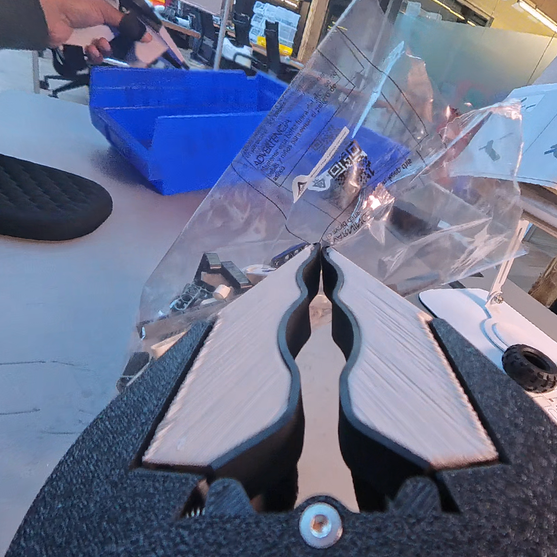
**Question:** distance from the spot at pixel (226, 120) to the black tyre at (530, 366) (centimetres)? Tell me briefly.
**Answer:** From the spot at pixel (226, 120) to the black tyre at (530, 366) it is 44.7 cm.

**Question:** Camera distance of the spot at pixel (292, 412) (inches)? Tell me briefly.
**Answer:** Along the camera's viewing axis, the spot at pixel (292, 412) is 2.8 in out.

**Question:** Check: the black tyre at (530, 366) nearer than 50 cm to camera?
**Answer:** Yes.

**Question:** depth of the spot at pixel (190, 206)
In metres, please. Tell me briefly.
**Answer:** From the viewpoint of this photo, the spot at pixel (190, 206) is 0.506 m away.

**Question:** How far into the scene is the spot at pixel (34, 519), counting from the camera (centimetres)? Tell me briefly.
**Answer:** The z-distance from the camera to the spot at pixel (34, 519) is 6.2 cm.

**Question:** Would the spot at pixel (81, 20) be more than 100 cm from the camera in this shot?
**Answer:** No.

